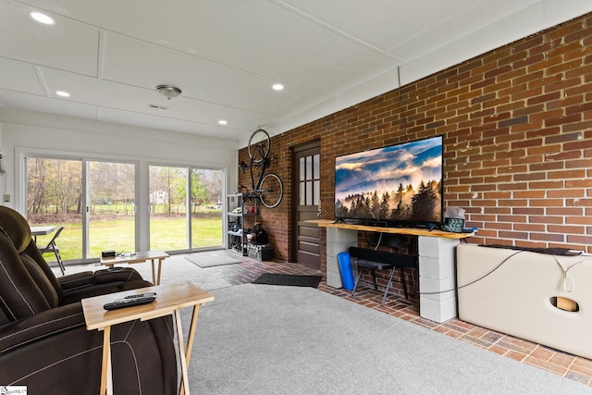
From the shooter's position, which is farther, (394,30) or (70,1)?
(394,30)

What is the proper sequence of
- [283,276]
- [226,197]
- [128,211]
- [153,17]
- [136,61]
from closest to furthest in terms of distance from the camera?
[153,17]
[136,61]
[283,276]
[128,211]
[226,197]

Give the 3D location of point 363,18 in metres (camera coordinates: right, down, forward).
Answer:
(0.59, -1.57, 2.56)

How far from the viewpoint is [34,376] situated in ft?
4.03

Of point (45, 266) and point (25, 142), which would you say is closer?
point (45, 266)

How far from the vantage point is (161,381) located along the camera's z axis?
1463mm

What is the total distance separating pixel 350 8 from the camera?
8.02ft

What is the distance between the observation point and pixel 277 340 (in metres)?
2.42

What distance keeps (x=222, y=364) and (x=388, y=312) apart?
1758 millimetres

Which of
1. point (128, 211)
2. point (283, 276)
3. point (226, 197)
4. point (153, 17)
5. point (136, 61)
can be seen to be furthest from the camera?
point (226, 197)

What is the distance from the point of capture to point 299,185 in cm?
563

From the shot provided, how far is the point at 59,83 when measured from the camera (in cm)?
387

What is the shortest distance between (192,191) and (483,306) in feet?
19.7

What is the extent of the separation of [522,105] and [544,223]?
101 centimetres

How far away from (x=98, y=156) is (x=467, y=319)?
649cm

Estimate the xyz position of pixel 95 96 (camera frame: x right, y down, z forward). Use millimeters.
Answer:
(-2975, -1498, 4348)

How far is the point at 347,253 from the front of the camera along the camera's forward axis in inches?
152

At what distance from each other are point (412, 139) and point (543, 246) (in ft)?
5.38

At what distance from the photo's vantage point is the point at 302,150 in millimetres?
5512

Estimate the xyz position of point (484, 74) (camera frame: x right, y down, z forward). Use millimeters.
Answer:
(1783, -1165, 2771)

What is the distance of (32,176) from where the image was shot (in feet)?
17.1

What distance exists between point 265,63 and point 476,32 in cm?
216

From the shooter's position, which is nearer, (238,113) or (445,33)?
(445,33)
